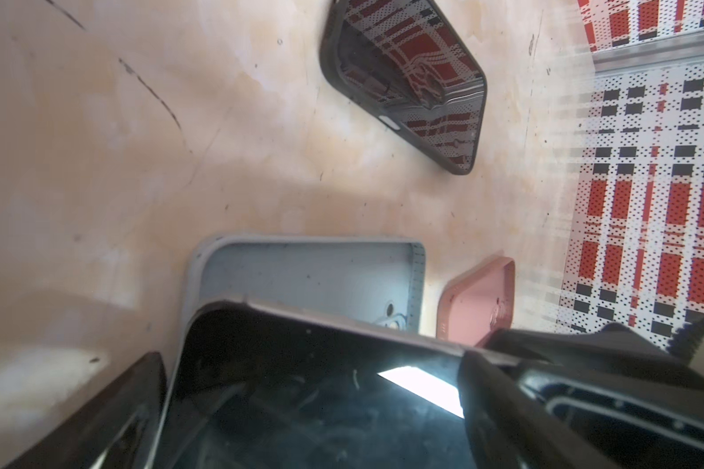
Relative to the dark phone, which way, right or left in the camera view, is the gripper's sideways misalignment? left
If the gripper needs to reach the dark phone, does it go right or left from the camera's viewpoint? right
